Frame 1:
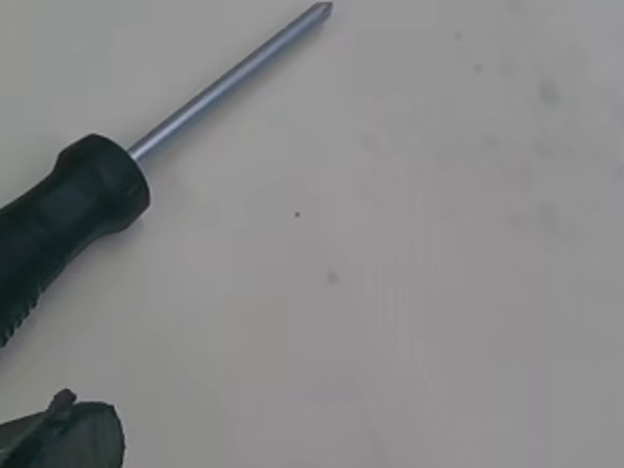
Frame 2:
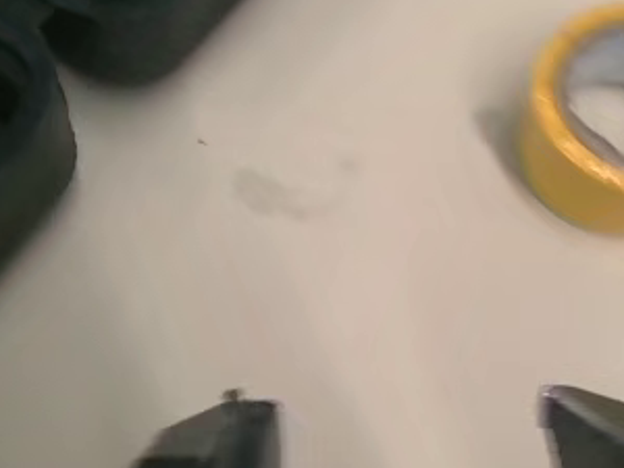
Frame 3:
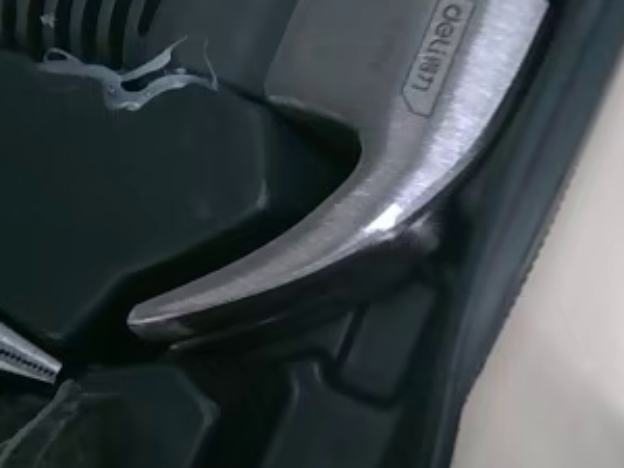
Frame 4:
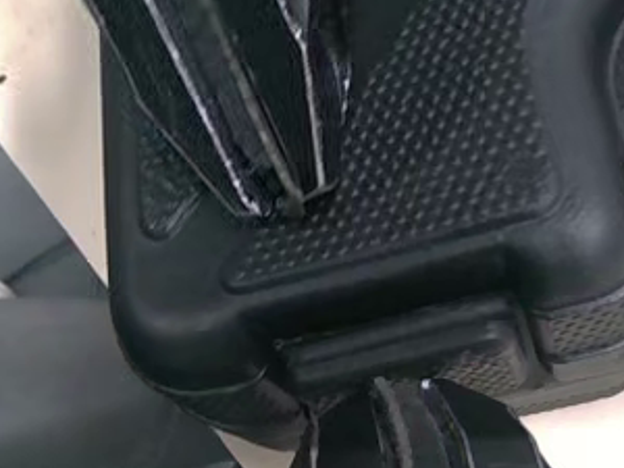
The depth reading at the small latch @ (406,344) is 9.5 centimeters.
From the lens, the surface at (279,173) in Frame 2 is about 17.5 centimeters away.
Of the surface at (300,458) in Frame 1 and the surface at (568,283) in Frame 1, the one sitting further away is the surface at (568,283) in Frame 1.
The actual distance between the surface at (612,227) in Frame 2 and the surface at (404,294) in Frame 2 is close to 4.6 centimeters.
